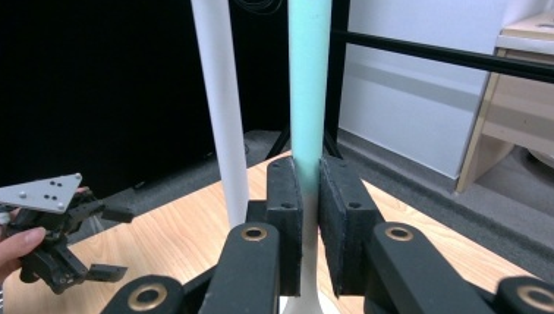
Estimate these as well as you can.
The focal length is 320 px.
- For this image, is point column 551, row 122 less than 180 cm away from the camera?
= Yes
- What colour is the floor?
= Dark grey
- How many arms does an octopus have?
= Eight
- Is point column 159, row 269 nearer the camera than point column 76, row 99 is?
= Yes
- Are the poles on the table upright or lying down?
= The poles are standing upright.
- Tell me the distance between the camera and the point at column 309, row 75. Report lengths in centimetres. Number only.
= 8
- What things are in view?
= Two poles, a wooden tabletop, black grippers, a hand, a black bar, a carpeted floor
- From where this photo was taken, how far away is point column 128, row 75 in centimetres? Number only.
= 135
